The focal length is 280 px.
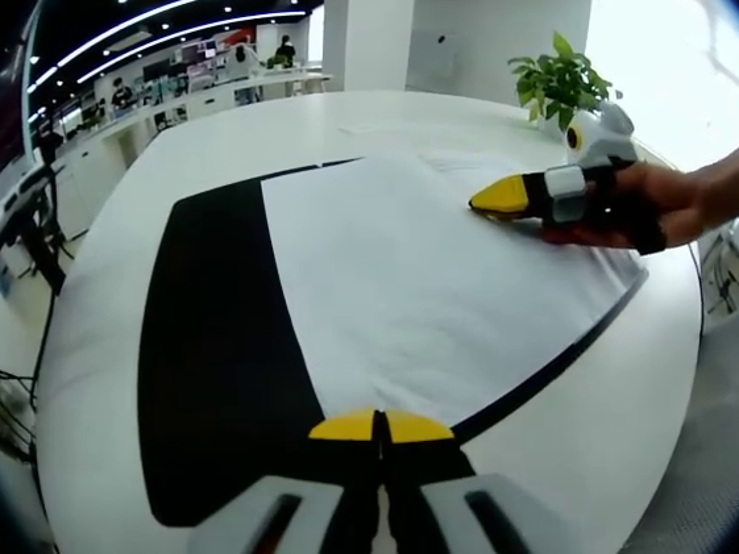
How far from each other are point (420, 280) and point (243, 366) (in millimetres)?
121

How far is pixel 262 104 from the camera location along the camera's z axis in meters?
0.72

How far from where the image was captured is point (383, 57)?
2.15 m

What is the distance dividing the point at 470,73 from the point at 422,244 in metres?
3.12

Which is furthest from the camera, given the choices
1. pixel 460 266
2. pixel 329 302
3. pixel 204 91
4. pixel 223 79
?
pixel 223 79

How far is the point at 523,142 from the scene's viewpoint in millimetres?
515

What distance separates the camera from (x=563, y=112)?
0.56 meters

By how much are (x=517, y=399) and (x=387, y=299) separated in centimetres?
9.7

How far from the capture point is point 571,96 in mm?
526

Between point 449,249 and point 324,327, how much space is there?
110 mm

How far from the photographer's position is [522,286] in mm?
175

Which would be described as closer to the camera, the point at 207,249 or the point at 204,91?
the point at 207,249

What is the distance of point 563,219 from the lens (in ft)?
0.61

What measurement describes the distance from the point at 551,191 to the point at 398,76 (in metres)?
3.04

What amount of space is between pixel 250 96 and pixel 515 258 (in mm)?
4623

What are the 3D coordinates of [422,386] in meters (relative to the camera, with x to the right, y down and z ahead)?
(0.026, 0.055, 0.129)

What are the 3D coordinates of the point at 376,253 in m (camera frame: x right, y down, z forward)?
(0.005, -0.017, 0.199)

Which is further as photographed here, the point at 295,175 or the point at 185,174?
the point at 185,174

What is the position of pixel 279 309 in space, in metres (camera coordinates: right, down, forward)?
(-0.055, 0.020, 0.162)

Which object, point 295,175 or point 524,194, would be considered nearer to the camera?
point 524,194

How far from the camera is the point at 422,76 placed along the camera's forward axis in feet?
9.11

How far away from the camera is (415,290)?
0.569 feet

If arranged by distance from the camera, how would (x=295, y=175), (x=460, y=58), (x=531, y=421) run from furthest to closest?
1. (x=460, y=58)
2. (x=295, y=175)
3. (x=531, y=421)
